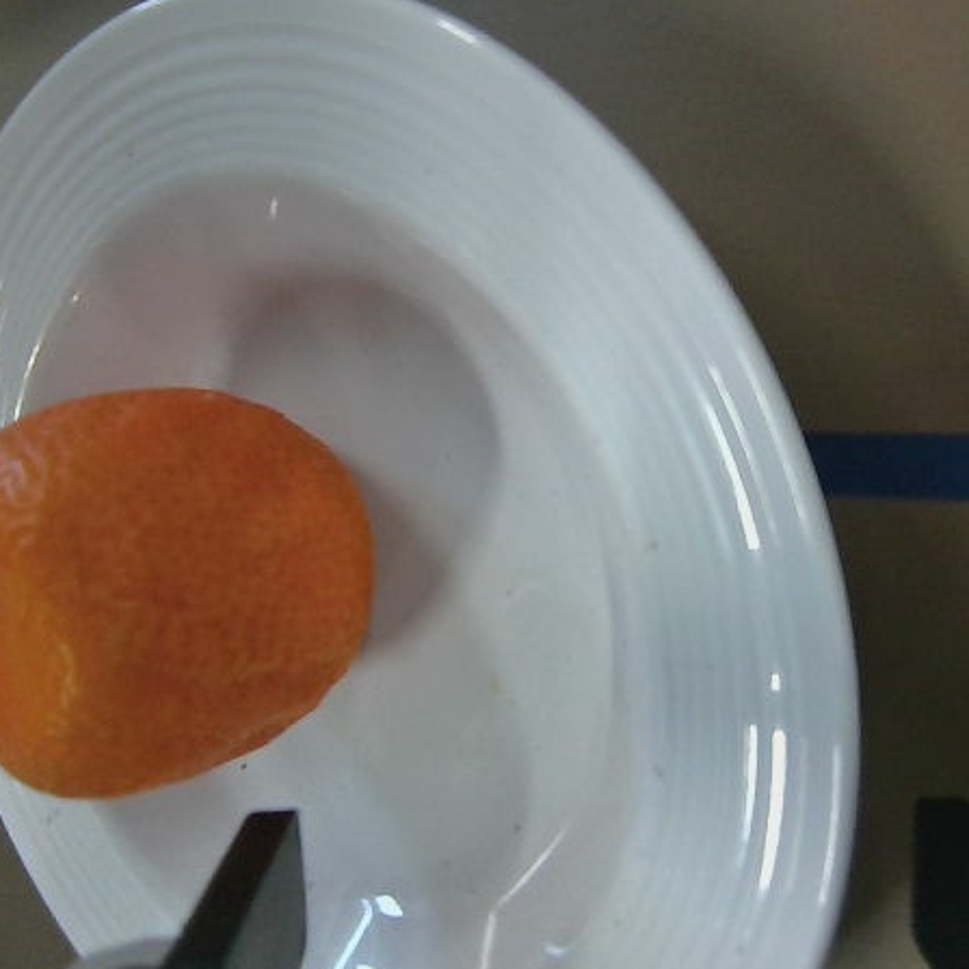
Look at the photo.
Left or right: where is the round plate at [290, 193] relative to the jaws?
left
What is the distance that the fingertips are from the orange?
82 mm
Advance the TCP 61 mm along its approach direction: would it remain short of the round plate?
no
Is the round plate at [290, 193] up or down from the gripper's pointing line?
up
